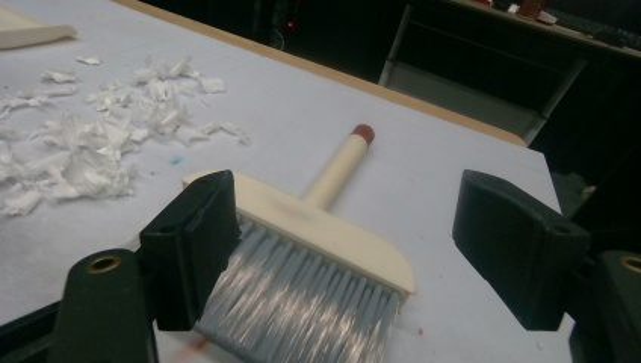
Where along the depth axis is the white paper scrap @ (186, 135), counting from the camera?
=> about 29.0 cm
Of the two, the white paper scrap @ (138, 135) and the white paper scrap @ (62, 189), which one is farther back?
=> the white paper scrap @ (138, 135)
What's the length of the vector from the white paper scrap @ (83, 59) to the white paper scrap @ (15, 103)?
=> about 11.0 cm
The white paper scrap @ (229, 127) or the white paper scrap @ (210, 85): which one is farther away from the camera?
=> the white paper scrap @ (210, 85)
